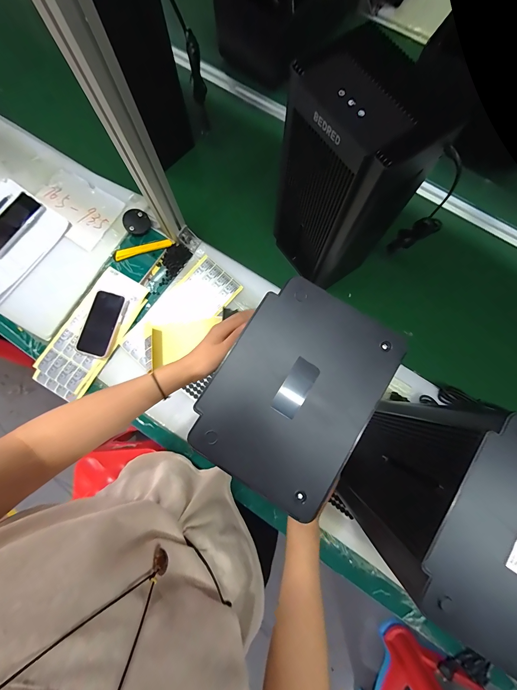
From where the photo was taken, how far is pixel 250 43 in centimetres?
75.6

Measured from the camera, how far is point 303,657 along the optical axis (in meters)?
0.307

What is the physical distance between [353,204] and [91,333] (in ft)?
1.912

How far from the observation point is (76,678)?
0.527ft

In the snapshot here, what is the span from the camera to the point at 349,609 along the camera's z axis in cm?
120.3

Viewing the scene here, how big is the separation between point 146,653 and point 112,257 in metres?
0.678

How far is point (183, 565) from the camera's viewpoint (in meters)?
0.295

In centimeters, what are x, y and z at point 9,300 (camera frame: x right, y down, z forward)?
(-57.0, -10.3, 63.7)

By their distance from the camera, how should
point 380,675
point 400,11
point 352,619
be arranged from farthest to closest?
1. point 352,619
2. point 380,675
3. point 400,11

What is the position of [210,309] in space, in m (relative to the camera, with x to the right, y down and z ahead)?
(-0.109, -0.081, 0.631)

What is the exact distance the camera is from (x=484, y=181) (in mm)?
719

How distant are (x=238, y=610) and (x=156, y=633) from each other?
0.695 ft

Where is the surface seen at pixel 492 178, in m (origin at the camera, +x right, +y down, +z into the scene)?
(0.601, -0.428, 0.714)

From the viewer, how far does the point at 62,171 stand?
0.696 m

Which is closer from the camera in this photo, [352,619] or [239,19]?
[239,19]

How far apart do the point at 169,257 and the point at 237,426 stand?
1.723ft

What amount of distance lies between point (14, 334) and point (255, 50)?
96.8cm

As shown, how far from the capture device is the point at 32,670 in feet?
0.498

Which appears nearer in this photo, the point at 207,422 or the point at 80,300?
the point at 207,422

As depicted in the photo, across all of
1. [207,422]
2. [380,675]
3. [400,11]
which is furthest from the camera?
[380,675]

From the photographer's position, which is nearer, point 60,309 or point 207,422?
point 207,422

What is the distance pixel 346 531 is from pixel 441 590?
0.370m

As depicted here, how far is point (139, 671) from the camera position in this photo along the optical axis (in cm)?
17.7
